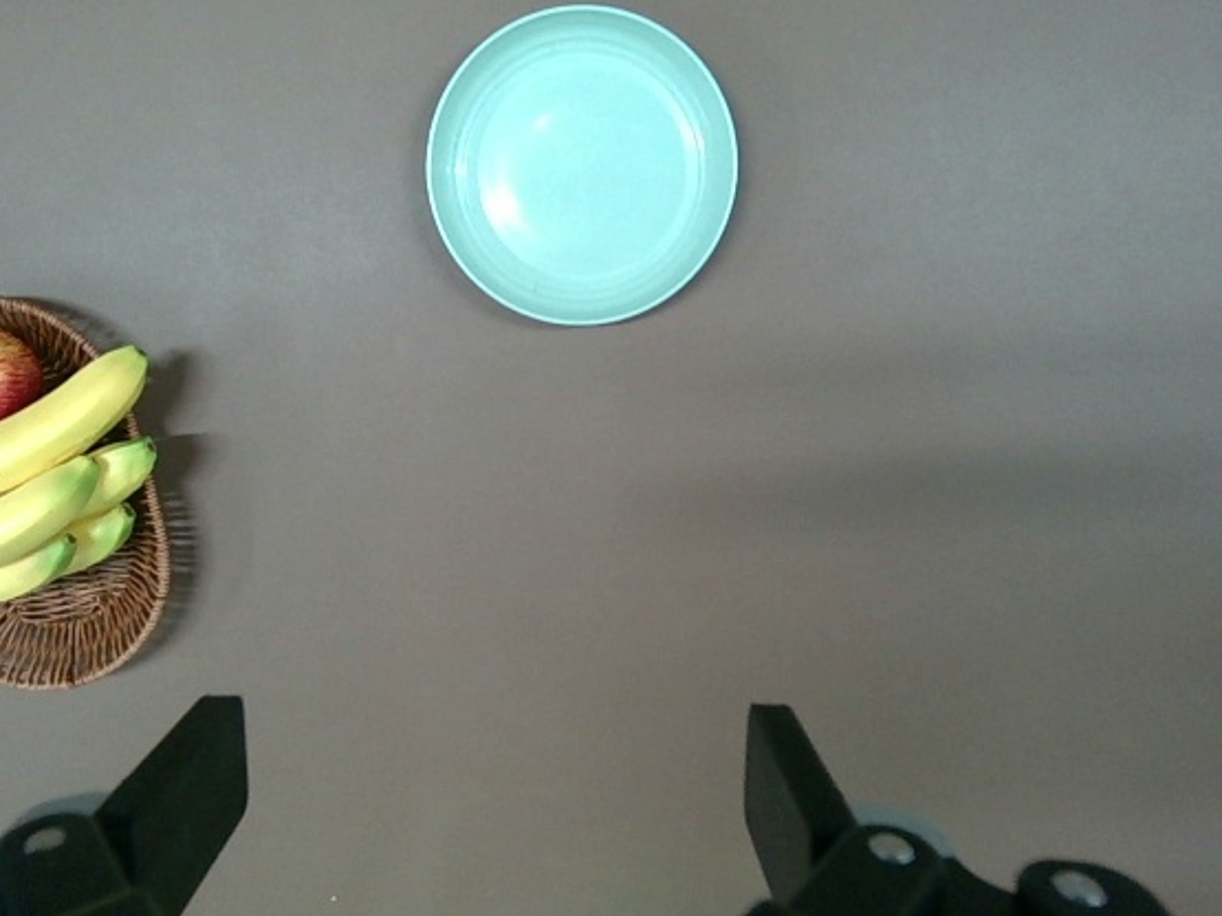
The horizontal direction the plate at pixel (580, 144) must move in the image to reach the brown wicker basket at pixel (67, 635) is left.
In this shot, the vertical image direction of the plate at pixel (580, 144) with respect to the brown wicker basket at pixel (67, 635) is up.
